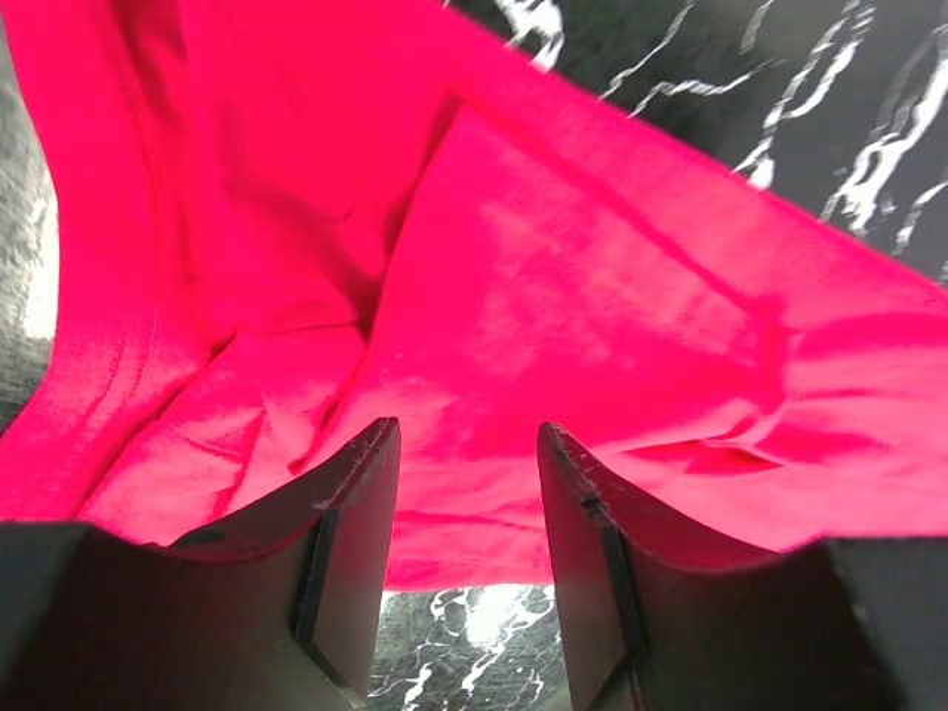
I need to move sideways to line up with the red cloth at (341, 218), and the move is 3 cm to the left.
The approach-axis offset between the TCP and the red cloth at (341, 218) is 4 cm.
